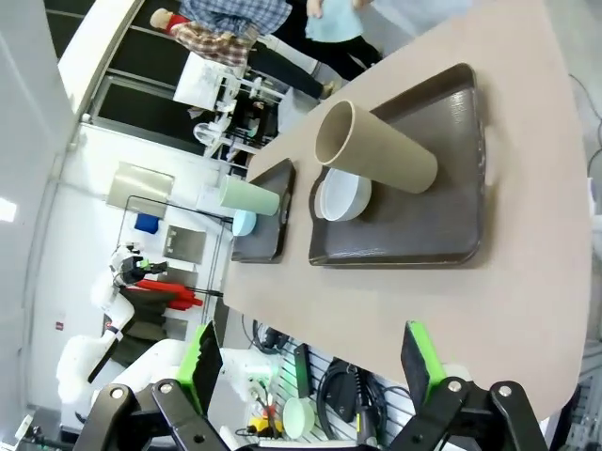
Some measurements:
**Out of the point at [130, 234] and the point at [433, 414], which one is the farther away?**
The point at [130, 234]

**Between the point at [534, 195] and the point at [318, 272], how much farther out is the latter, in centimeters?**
37 cm

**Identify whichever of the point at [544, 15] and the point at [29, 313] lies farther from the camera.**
The point at [29, 313]

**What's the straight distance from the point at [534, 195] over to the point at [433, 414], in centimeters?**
33 cm

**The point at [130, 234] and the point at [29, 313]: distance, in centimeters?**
169 cm

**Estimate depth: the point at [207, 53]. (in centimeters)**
209 cm

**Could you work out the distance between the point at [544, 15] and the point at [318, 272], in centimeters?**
60 cm

